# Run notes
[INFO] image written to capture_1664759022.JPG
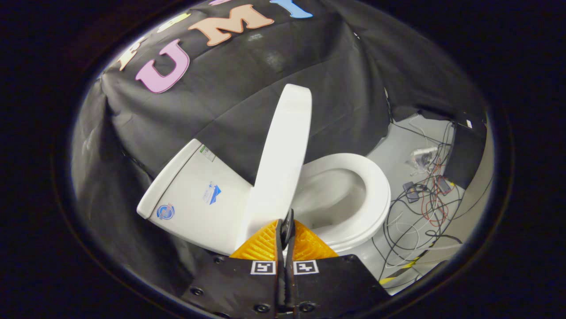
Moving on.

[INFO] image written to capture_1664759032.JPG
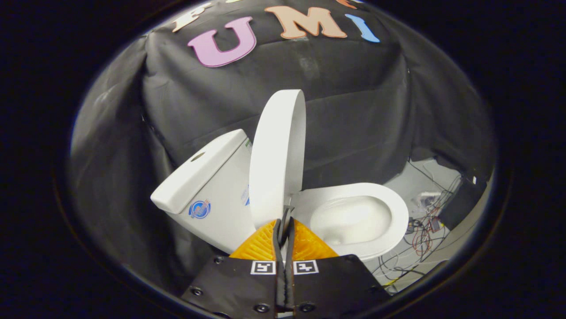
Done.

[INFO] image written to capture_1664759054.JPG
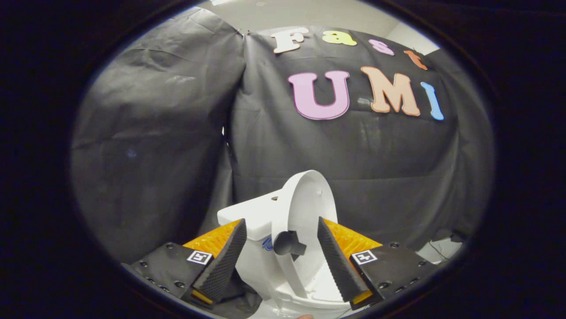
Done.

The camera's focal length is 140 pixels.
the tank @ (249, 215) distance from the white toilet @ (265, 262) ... 12.9 cm.
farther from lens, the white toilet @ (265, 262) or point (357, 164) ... Point (357, 164).
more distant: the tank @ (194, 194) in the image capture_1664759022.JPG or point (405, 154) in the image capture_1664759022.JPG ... Point (405, 154) in the image capture_1664759022.JPG.
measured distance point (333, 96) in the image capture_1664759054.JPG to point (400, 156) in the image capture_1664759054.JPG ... 47.7 cm.
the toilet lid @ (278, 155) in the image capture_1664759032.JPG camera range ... 12.4 cm.
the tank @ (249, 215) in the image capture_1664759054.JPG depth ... 27.0 cm.
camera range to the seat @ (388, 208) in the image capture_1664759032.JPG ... 35.1 cm.
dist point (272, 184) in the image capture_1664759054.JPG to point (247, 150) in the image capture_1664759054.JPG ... 22.0 cm.
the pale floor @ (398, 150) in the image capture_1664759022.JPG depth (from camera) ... 73.3 cm.
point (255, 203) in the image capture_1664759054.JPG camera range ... 35.4 cm.
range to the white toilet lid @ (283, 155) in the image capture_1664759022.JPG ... 12.4 cm.
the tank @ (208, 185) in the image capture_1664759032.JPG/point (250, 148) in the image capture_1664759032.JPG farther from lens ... Point (250, 148) in the image capture_1664759032.JPG.
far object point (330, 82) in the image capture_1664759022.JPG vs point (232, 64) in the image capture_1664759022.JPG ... Point (330, 82) in the image capture_1664759022.JPG.
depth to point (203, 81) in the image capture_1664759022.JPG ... 43.7 cm.
